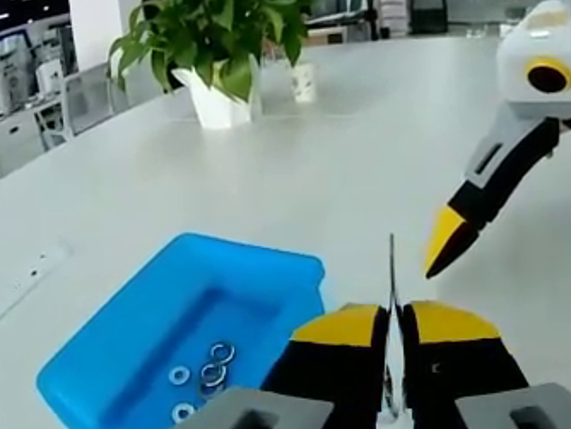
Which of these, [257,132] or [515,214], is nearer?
[515,214]

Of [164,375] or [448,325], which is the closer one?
[448,325]

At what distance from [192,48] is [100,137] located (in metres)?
0.498

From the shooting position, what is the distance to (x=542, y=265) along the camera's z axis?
21.6 cm

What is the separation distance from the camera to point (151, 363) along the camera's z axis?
0.229 metres

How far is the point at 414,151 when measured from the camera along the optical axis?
435mm

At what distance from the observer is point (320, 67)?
44.92 inches

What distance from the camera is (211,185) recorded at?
46.9cm

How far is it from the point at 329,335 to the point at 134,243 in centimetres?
33.6

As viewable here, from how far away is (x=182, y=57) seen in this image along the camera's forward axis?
1.722 feet

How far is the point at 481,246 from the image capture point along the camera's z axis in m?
0.257

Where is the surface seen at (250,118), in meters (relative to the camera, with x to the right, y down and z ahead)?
(-0.072, -0.181, 0.686)

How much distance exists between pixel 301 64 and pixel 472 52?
716 millimetres

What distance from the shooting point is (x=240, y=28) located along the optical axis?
53.3cm

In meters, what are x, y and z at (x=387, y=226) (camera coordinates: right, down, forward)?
(0.090, 0.012, 0.315)

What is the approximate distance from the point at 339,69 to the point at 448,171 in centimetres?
78.2

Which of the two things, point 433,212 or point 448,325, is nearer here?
point 448,325
